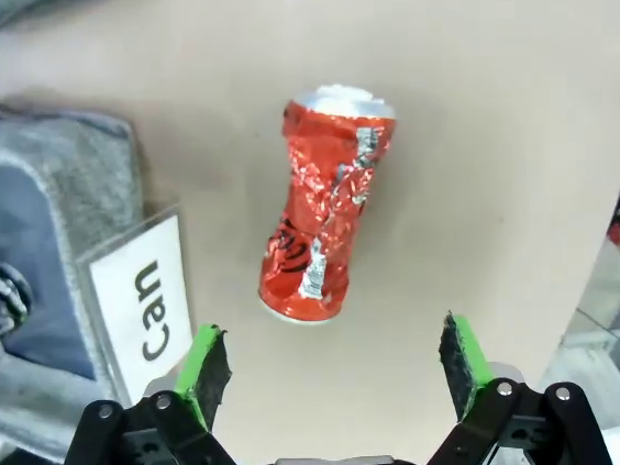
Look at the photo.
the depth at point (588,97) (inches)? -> Around 7.8 inches
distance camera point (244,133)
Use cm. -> Around 22.5 centimeters
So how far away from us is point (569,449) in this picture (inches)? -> Around 2.8 inches
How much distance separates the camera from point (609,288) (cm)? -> Around 122.3 centimeters
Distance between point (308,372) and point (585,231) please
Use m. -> Around 0.237 meters
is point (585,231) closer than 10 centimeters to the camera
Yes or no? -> No
